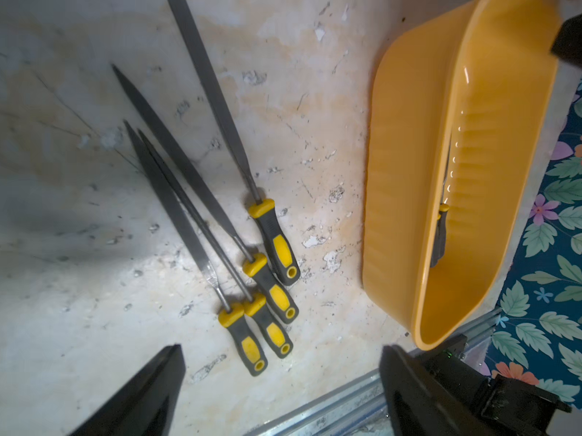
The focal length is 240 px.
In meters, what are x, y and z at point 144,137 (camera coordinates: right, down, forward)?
(-0.070, -0.036, 0.116)

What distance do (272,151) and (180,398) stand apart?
0.406ft

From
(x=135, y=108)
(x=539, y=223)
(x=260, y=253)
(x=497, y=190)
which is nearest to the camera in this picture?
(x=135, y=108)

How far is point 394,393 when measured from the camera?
91mm

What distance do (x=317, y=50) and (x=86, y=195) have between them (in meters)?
0.148

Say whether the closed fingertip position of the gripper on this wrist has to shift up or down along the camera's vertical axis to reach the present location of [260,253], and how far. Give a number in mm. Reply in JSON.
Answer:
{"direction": "up", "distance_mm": 29}

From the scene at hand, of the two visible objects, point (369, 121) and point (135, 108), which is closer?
point (135, 108)

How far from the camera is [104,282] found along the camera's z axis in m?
0.123

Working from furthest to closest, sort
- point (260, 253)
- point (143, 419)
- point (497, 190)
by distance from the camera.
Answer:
point (497, 190)
point (260, 253)
point (143, 419)

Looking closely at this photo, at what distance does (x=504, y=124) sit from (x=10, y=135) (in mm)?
351

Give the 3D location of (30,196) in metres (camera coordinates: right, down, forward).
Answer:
(-0.108, -0.009, 0.100)

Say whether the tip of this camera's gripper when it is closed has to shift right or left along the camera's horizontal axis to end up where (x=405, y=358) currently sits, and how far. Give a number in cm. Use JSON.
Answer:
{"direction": "right", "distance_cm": 4.0}

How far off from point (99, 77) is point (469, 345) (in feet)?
2.251

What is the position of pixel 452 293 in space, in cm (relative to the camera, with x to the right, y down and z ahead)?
(17.2, 7.6, 26.1)

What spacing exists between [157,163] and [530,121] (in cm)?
30.7

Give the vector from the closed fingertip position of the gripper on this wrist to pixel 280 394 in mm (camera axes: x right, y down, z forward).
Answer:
(-9, 100, 127)

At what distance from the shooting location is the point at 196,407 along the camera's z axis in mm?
174

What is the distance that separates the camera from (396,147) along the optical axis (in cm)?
17.4

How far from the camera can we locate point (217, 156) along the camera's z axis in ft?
0.450

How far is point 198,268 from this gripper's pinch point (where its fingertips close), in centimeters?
8.0

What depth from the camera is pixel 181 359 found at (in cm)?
8.4

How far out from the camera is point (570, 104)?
1.594 feet

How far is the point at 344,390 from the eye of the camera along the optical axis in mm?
282

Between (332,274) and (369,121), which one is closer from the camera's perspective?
(369,121)

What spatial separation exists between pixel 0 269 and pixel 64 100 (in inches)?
2.82

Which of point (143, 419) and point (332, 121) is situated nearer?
point (143, 419)

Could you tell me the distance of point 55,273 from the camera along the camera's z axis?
0.364 ft
